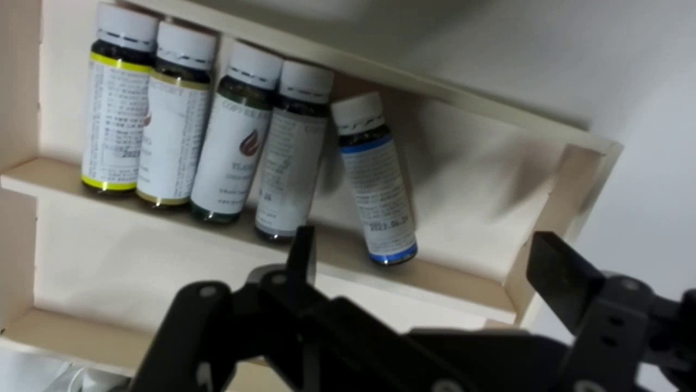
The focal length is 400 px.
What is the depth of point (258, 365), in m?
0.227
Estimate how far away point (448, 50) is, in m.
0.176
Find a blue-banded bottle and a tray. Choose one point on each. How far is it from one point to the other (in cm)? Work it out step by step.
Blue-banded bottle: pixel (378, 185), depth: about 17.2 cm
Tray: pixel (473, 185), depth: about 19.4 cm
Difference in the image plane: about 4.8 cm
Depth difference = 19.4 - 17.2 = 2.2 cm
Distance = sqrt(difference in the image plane^2 + depth difference^2) = sqrt(4.8^2 + 2.2^2) = 5.3 cm
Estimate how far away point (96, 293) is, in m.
0.217
